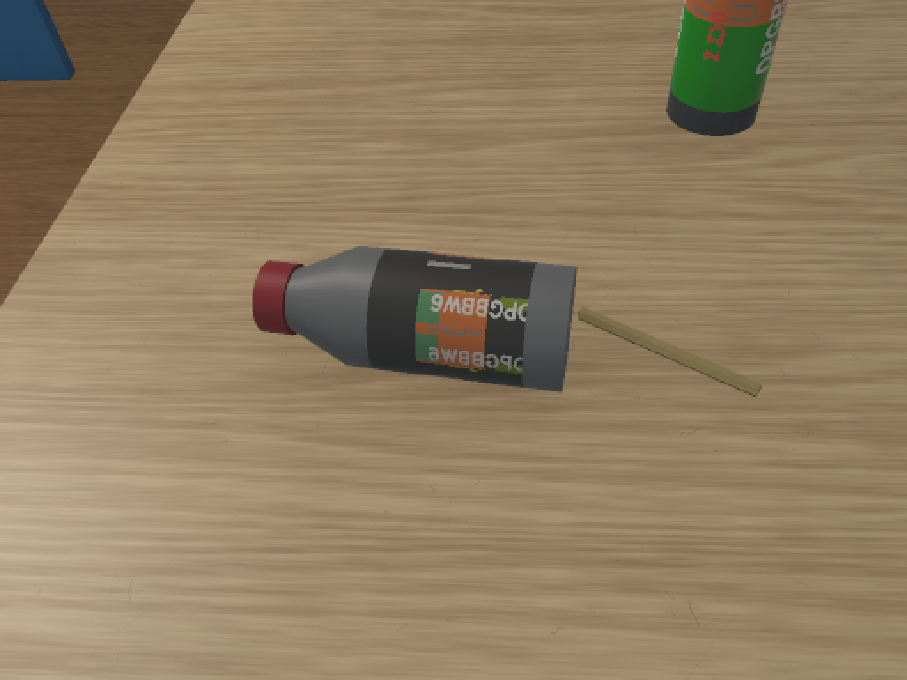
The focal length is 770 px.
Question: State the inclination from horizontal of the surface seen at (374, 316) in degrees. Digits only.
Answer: 50

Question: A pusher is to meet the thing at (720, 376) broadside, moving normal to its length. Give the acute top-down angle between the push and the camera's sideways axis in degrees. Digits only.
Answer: 51

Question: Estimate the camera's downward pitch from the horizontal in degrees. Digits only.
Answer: 48

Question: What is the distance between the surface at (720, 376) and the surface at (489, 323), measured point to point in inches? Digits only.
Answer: 4

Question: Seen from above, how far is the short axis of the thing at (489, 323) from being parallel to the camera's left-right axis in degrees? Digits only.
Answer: 75

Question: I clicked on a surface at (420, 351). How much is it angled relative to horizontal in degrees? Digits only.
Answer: 79

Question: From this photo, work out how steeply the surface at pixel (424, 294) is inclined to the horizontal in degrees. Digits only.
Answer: 26

